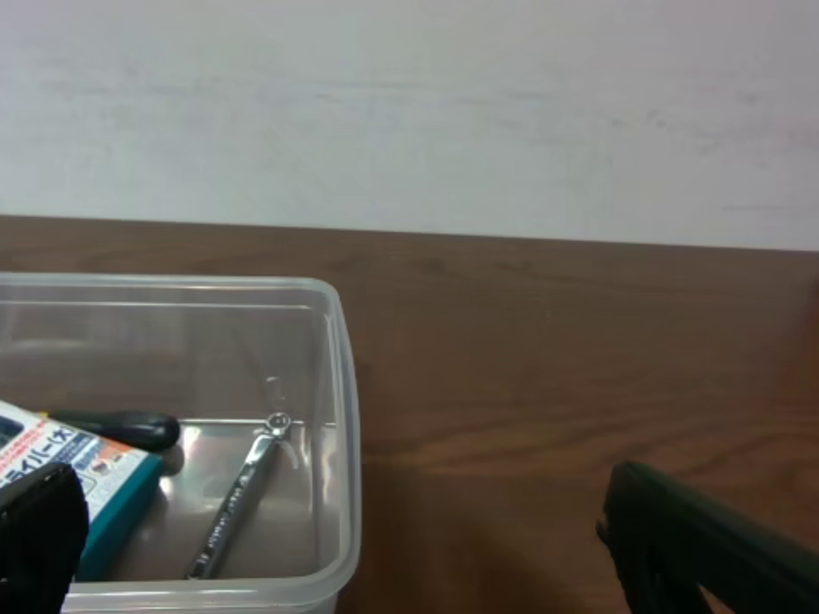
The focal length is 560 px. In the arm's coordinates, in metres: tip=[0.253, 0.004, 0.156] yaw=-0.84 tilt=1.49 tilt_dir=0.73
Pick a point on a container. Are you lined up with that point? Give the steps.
Container: at (343, 410)
Spot straight below the gripper: below the picture
Offset right in the picture ≈ 0.004 m
Offset up in the picture ≈ 0.114 m
Picture right, in the arm's axes = (cos(yaw), sin(yaw)) = (cos(-0.84), sin(-0.84)) = (0.667, -0.745)
Picture up, in the arm's axes = (-sin(yaw), cos(yaw)) = (0.745, 0.667)
Move = offset right · picture right + offset up · picture up = 0.004 · (0.667, -0.745) + 0.114 · (0.745, 0.667) = (0.088, 0.073) m
Goal = tip + move = (0.253, 0.004) + (0.088, 0.073) = (0.341, 0.077) m
Length of the move = √(0.088² + 0.073²) = 0.114 m
Lined up (within 0.02 m)? 0.114 ≥ 0.02, so no
